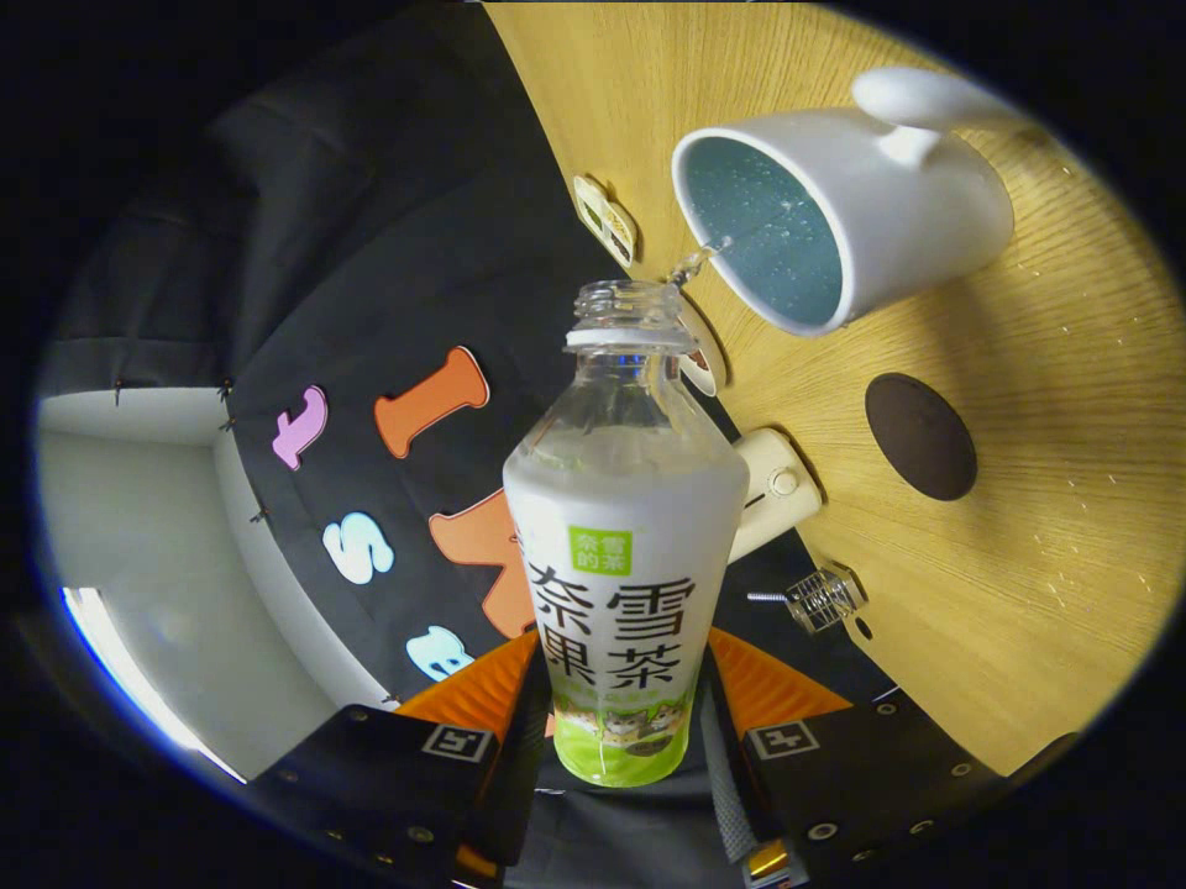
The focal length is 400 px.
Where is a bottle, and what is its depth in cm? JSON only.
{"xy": [626, 473], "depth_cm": 7.9}
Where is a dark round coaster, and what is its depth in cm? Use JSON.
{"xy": [917, 427], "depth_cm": 19.9}
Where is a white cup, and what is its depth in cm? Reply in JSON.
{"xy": [851, 195], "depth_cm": 5.4}
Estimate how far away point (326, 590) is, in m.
0.901
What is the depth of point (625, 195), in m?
0.369
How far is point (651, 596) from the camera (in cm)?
8.5
